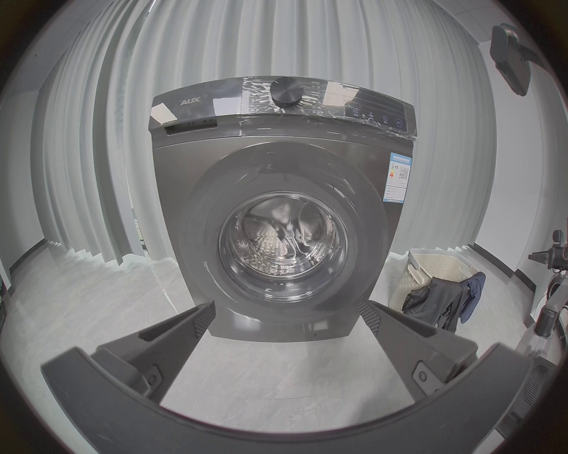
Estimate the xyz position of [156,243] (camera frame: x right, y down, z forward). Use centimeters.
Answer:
(-92.9, 12.5, 92.4)

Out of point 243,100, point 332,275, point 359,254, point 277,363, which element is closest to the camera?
point 243,100

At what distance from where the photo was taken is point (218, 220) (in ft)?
1.016

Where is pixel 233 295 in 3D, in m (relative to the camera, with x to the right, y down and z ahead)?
(-0.136, 0.188, 0.390)

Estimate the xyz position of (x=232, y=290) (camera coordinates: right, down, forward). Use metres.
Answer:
(-0.137, 0.171, 0.385)

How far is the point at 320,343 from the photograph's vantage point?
1.791ft

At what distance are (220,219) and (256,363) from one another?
560mm

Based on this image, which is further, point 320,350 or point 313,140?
point 320,350

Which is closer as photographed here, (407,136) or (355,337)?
(407,136)

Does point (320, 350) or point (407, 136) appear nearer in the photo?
point (407, 136)

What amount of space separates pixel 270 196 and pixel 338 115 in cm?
20.2

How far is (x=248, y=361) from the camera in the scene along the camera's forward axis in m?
0.466

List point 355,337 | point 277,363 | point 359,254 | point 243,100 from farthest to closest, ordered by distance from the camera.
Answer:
point 355,337 → point 277,363 → point 359,254 → point 243,100

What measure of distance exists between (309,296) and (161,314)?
0.769m

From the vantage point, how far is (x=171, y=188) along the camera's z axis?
0.950 feet

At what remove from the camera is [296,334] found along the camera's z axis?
1.690 ft

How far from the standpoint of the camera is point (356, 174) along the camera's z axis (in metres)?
0.249

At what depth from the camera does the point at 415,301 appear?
0.434 metres

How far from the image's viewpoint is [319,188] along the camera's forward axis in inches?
10.85

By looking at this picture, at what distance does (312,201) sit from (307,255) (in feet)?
0.534

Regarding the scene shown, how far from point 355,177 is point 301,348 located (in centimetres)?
65.2

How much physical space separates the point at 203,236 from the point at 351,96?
0.415m

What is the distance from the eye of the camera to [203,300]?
42.7 centimetres
